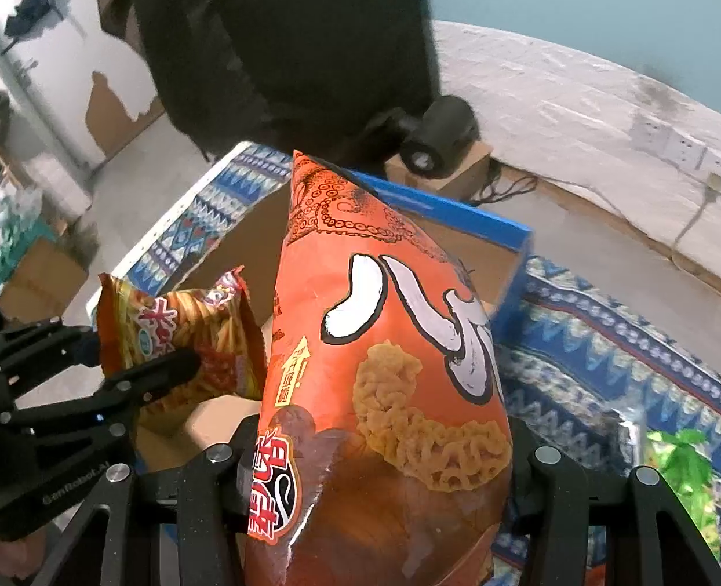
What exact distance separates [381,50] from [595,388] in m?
0.718

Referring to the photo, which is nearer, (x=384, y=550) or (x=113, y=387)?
(x=384, y=550)

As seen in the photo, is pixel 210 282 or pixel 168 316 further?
pixel 210 282

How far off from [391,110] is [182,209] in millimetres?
515

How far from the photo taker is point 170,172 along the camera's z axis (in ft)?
4.636

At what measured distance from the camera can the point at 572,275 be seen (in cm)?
29.5

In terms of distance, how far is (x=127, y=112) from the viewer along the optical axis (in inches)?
68.04

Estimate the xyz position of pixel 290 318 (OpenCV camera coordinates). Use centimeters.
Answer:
(-1.8, 0.7, 9.3)

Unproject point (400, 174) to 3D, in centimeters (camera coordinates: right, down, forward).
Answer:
(9.3, -28.7, 82.8)

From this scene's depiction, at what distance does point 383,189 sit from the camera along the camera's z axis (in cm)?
28.7

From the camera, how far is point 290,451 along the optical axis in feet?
0.217

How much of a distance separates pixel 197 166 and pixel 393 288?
61.00 inches

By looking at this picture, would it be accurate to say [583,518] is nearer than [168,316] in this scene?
Yes

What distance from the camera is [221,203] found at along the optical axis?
1.616 feet

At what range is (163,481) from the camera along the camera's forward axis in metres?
0.070

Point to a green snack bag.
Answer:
(680, 472)

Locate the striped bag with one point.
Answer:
(188, 338)

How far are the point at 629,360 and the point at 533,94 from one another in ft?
2.164

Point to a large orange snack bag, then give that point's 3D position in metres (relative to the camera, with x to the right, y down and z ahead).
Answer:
(385, 384), at (0.005, 0.019, 0.071)

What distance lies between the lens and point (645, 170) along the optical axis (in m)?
0.556
